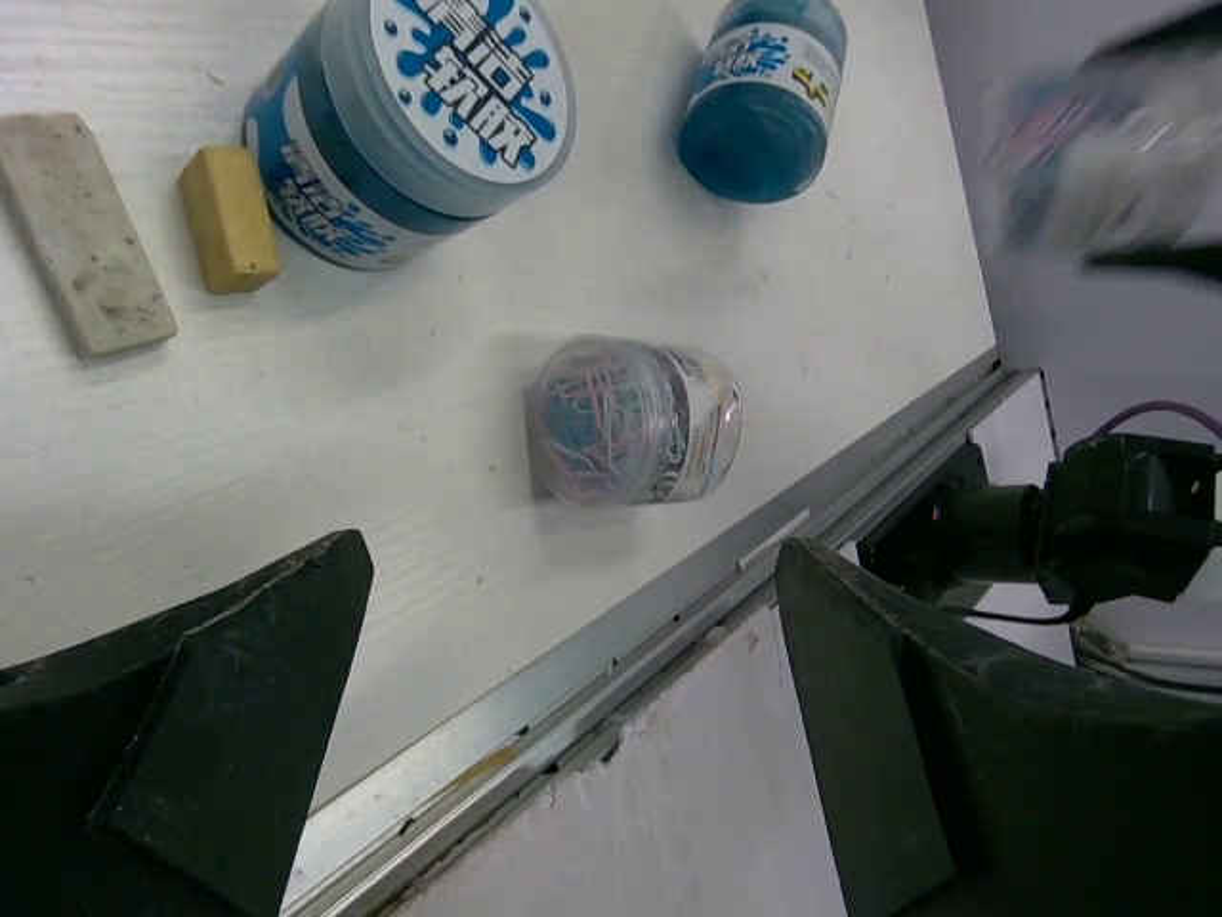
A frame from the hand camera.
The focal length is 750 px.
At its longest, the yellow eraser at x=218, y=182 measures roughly 3.5 centimetres.
